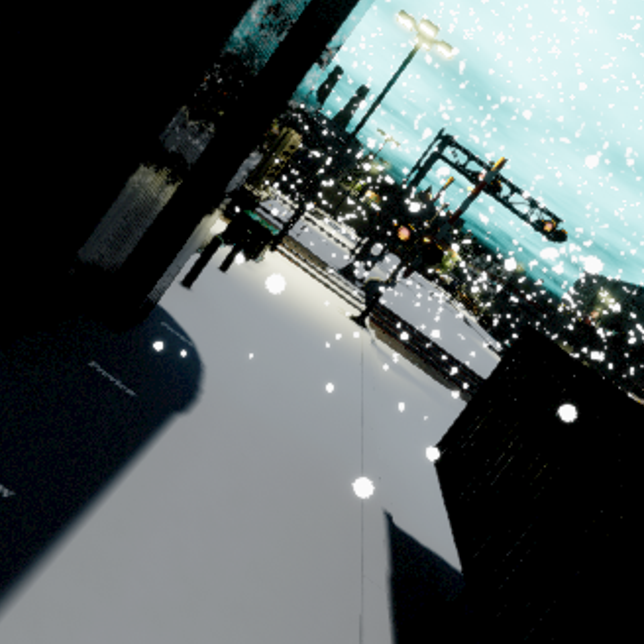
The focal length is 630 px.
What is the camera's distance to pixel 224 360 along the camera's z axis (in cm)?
1034

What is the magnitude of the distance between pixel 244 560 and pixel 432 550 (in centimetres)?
464

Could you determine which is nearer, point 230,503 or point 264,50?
point 230,503

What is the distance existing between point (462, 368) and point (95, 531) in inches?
1098

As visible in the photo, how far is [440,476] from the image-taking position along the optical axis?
28.8ft

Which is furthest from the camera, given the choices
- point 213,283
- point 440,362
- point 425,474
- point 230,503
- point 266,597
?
point 440,362

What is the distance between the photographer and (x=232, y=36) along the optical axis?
6188 millimetres

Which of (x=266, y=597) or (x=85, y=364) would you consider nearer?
(x=266, y=597)

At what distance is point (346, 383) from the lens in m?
14.0

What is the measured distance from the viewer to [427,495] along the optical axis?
39.2ft

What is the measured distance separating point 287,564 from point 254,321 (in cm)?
743

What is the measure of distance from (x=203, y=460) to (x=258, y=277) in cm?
1083

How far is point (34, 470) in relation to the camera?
5.36 metres

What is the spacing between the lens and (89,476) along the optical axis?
18.8ft

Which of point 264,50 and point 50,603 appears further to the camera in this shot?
point 264,50

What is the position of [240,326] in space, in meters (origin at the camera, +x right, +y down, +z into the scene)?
(-1.57, 0.05, 12.49)

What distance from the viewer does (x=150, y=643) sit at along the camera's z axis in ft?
15.3

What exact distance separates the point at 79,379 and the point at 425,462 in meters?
8.58

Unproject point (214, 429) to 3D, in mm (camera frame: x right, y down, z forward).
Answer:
(-1301, 1277, 8046)

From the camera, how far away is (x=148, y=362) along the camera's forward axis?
847 centimetres

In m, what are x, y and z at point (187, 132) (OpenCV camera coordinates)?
(-1.53, -2.17, 7.03)

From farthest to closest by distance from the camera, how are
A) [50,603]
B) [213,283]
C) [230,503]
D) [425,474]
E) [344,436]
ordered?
1. [213,283]
2. [425,474]
3. [344,436]
4. [230,503]
5. [50,603]

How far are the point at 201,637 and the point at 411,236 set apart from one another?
56.9ft
